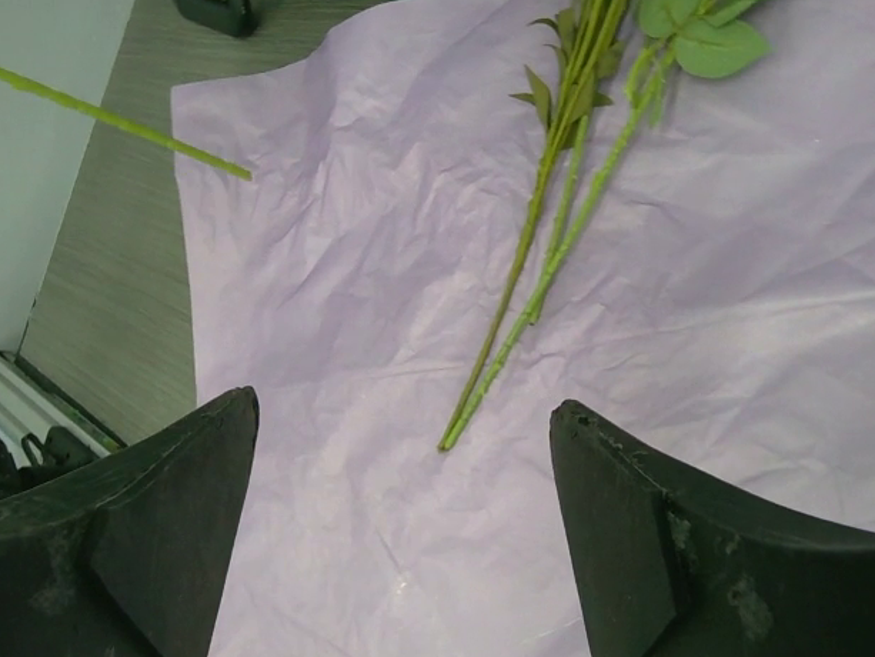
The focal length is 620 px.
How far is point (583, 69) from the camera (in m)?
0.35
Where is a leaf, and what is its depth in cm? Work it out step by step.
Position in the image: (714, 50)
Edge pixels: (721, 27), (721, 77)
Span in pixels = 77 - 27 = 50 px
True span: about 2.5 cm
Depth = focal length * true span / span in pixels = 620 * 2.5 / 50 = 31.0 cm
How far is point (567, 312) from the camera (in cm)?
35.8
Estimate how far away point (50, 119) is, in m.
0.74
